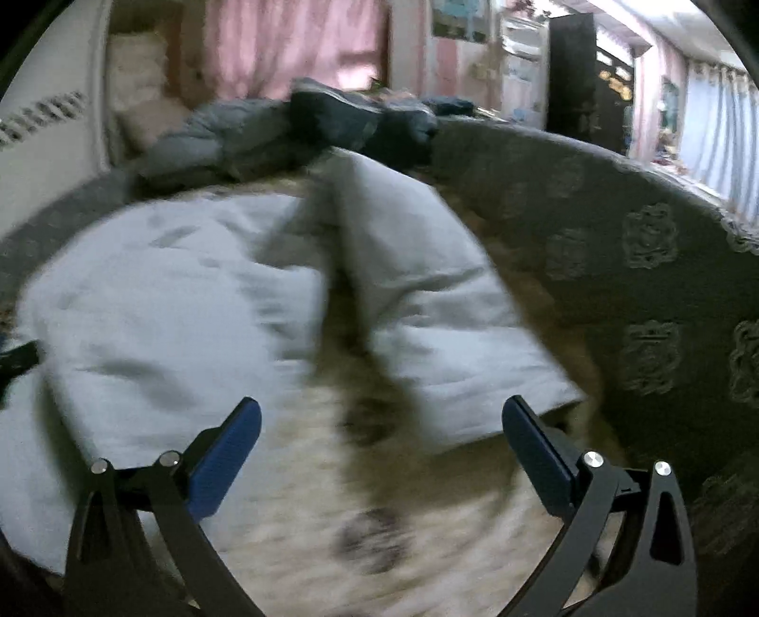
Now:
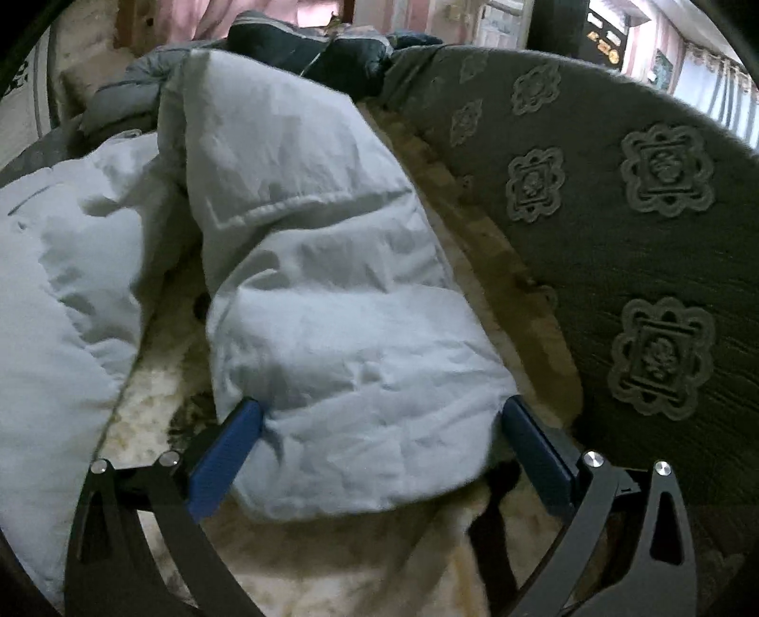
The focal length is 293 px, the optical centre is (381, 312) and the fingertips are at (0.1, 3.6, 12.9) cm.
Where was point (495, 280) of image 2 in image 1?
[544, 322]
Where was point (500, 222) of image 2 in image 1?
[543, 282]
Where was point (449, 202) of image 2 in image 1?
[506, 268]
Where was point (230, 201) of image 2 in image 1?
[388, 270]
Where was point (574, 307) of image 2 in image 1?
[595, 337]
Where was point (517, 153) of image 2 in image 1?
[552, 229]
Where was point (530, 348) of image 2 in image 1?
[569, 365]
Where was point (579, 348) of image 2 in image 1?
[599, 361]
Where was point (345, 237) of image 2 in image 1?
[460, 297]
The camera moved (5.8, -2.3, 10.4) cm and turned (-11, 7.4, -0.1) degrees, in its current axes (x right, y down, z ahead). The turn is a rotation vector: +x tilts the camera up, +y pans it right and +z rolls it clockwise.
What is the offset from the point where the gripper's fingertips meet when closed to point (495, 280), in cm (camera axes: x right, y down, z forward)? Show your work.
In image 1: (544, 322)
Lens distortion: too large to triangulate
Depth ≈ 21.8 cm
Right of the camera ≈ 9.1 cm
Down from the camera ≈ -2.5 cm
Offset = (right, down, depth) - fingertips = (9.1, -2.5, 21.8) - (0.1, 3.6, 12.9) = (9.0, -6.1, 8.9) cm
Would closing now pinch that exact spot? no
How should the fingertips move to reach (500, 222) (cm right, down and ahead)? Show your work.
In image 1: (543, 282)
Lens distortion: too large to triangulate
Depth ≈ 23.8 cm
Right of the camera ≈ 10.7 cm
Down from the camera ≈ -8.1 cm
Offset = (right, down, depth) - fingertips = (10.7, -8.1, 23.8) - (0.1, 3.6, 12.9) = (10.6, -11.7, 10.9) cm
Would closing now pinch that exact spot? no
